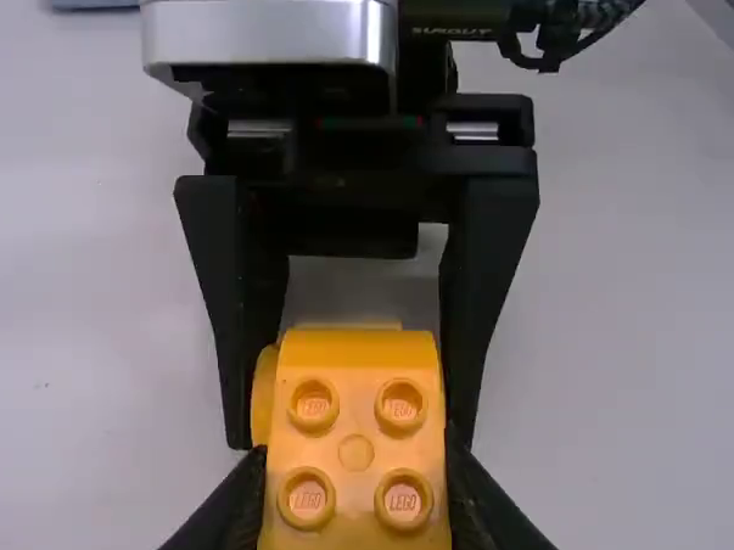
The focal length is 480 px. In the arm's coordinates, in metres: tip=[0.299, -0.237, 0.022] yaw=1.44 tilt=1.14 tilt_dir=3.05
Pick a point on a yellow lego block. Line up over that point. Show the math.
Yellow lego block: at (358, 534)
Spot straight below the gripper: (357, 469)
Offset right in the picture ≈ 0.001 m
Offset up in the picture ≈ -0.014 m
Picture right, in the arm's axes = (cos(yaw), sin(yaw)) = (cos(1.44), sin(1.44)) = (0.130, 0.991)
Picture up, in the arm's axes = (-sin(yaw), cos(yaw)) = (-0.991, 0.130)
Move = offset right * picture right + offset up * picture up = 0.001 * (0.130, 0.991) + (-0.014) * (-0.991, 0.130) = (0.014, -0.001) m
New position = tip + move = (0.299, -0.237) + (0.014, -0.001) = (0.313, -0.238) m
Length of the move = sqrt(0.014^2 + (-0.001)^2) = 0.014 m
Lined up to begin with (within 0.02 m)? 0.014 < 0.02, so yes
